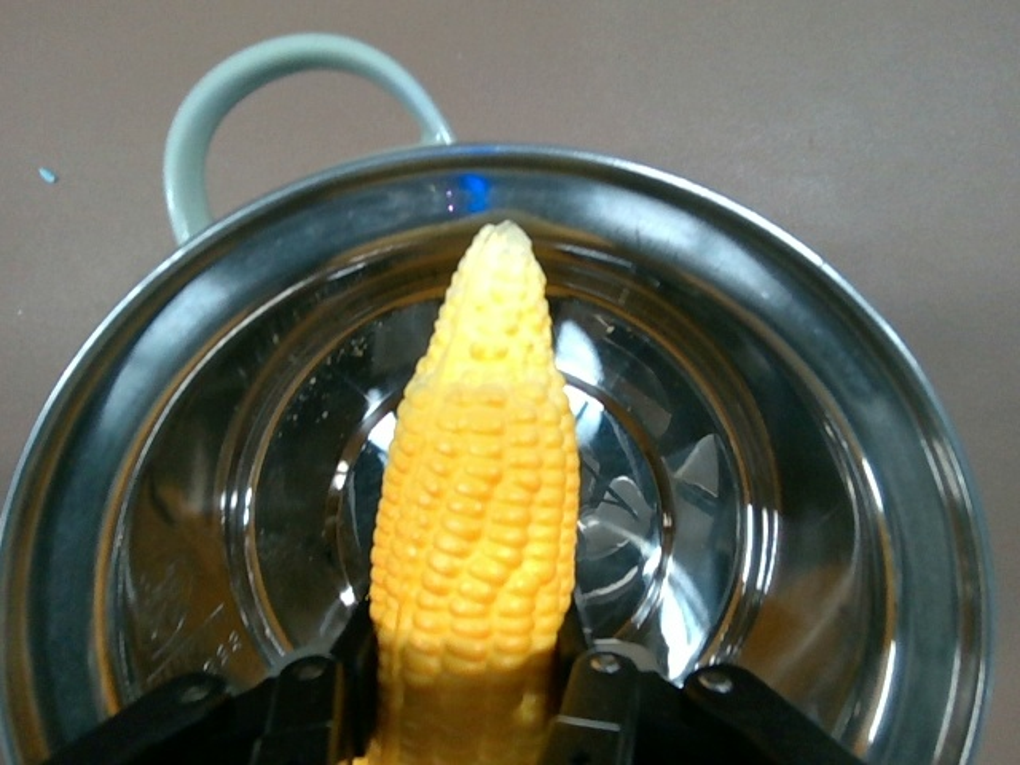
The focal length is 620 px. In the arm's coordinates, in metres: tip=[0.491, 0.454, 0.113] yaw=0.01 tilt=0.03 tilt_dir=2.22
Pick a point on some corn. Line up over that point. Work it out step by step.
Corn: at (480, 509)
Spot straight below the gripper: (473, 609)
Error right in the image ≈ 0.005 m
Error up in the image ≈ 0.041 m
Image right, in the arm's axes = (cos(yaw), sin(yaw)) = (cos(0.01), sin(0.01)) = (1.000, 0.010)
Image up, in the arm's axes = (-sin(yaw), cos(yaw)) = (-0.010, 1.000)
Move = error right × image right + error up × image up = 0.005 × (1.000, 0.010) + 0.041 × (-0.010, 1.000) = (0.005, 0.041) m
Goal = tip + move = (0.491, 0.454) + (0.005, 0.041) = (0.496, 0.495) m
Length of the move = √(0.005² + 0.041²) = 0.041 m
Already lined up (within 0.02 m)? 0.041 ≥ 0.02, so no
